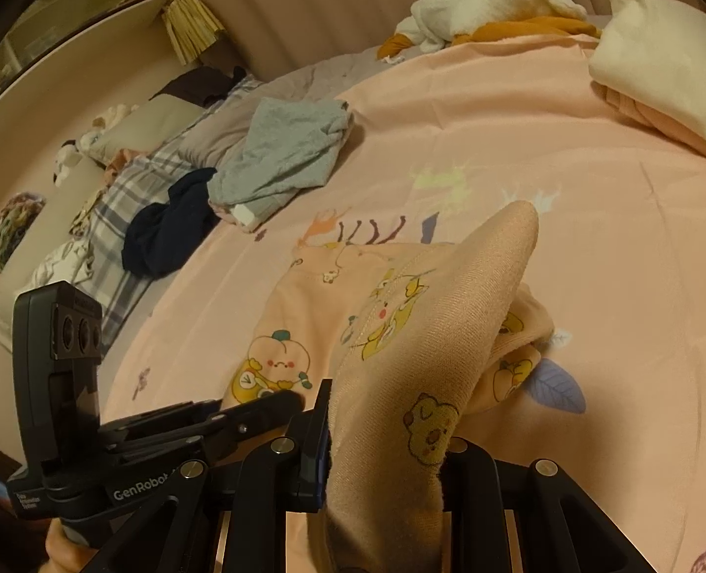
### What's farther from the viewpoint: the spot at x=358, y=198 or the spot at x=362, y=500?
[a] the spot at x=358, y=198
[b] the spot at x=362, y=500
a

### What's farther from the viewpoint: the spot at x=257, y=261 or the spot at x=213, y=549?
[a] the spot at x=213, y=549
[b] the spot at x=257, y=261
b

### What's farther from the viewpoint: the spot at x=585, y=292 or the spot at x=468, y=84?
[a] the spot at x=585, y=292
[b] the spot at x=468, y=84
b

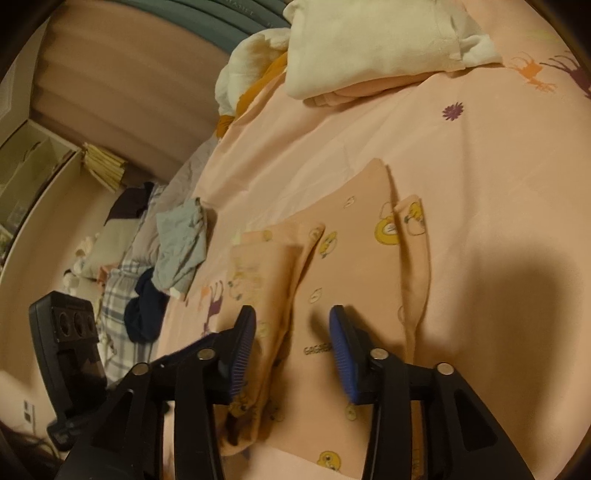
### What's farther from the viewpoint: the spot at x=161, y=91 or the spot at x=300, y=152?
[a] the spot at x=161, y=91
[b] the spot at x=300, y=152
a

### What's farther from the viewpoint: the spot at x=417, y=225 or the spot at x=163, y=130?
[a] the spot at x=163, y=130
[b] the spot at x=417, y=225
a

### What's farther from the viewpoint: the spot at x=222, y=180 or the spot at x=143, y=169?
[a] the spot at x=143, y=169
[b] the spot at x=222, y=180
a

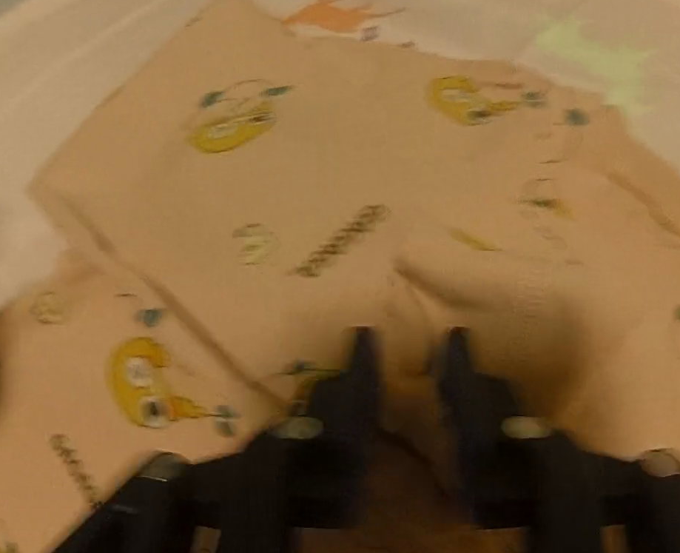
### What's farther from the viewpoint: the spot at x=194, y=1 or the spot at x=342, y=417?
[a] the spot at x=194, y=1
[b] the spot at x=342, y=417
a

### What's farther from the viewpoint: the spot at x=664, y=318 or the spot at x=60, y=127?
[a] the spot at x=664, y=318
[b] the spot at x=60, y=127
b

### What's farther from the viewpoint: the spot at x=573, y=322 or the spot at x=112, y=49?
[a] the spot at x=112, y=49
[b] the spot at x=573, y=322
a

